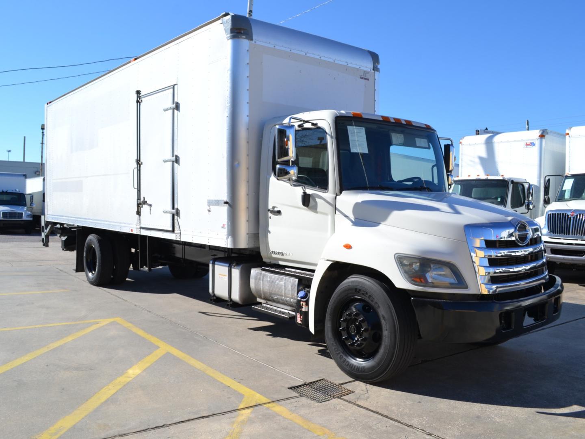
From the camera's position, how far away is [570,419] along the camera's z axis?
4248mm

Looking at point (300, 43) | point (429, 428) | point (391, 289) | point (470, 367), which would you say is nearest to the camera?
point (429, 428)

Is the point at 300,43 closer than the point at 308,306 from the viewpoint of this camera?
No

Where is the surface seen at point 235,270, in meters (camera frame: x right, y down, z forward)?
(-0.73, 0.65, 6.67)

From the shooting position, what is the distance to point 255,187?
640 centimetres

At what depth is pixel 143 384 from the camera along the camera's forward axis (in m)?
4.93

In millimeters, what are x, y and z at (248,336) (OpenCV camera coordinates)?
(-564, 1494, 6712)

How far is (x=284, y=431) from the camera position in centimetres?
398

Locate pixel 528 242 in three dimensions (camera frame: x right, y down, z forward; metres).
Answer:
(2.20, 0.21, 4.87)

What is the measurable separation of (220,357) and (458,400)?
2529 mm

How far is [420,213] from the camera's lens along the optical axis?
15.6ft

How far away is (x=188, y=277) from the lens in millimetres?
11596

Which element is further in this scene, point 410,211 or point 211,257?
point 211,257

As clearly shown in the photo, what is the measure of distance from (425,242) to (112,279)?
24.1 feet

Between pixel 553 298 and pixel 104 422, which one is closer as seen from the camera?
pixel 104 422

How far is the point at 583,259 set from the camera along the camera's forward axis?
10.6m

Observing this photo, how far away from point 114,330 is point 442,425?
179 inches

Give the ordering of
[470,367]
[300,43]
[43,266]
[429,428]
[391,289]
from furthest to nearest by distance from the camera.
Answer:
[43,266] > [300,43] > [470,367] > [391,289] > [429,428]

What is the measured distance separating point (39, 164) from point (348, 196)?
180ft

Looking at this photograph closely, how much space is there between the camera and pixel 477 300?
14.9ft

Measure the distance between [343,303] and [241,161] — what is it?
2.21m

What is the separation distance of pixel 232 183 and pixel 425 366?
9.87 ft

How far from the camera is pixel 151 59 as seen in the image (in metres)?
8.13
